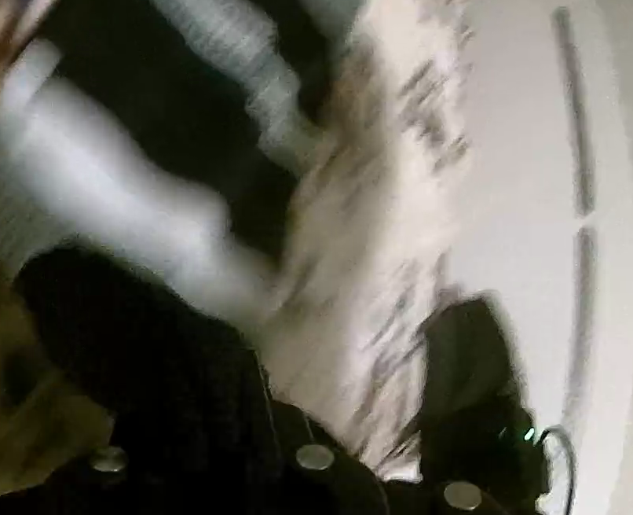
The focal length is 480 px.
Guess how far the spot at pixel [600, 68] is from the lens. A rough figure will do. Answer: approximately 1.11 m
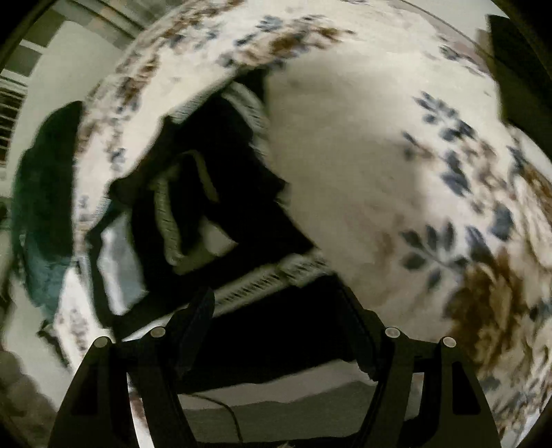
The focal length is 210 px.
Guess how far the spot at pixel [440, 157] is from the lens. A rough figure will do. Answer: approximately 0.17 m
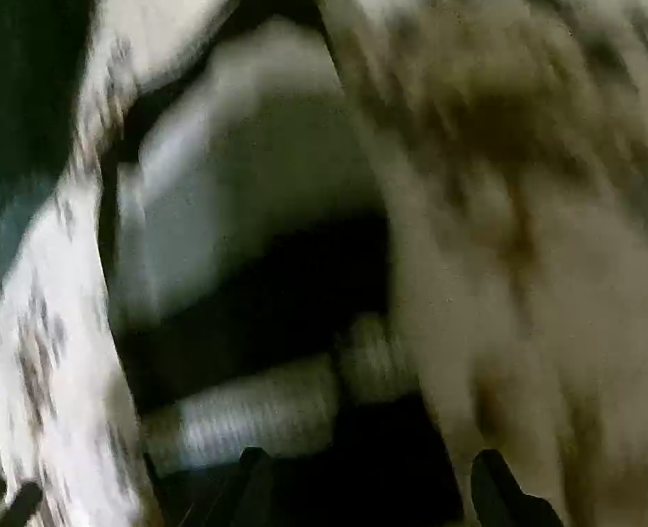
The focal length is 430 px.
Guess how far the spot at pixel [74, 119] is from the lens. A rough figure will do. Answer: approximately 0.50 m
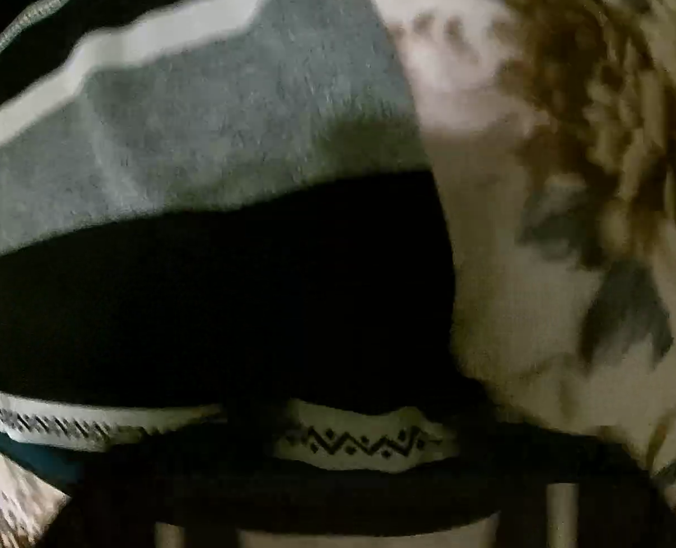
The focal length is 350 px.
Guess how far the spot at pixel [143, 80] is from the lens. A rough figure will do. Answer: approximately 0.12 m
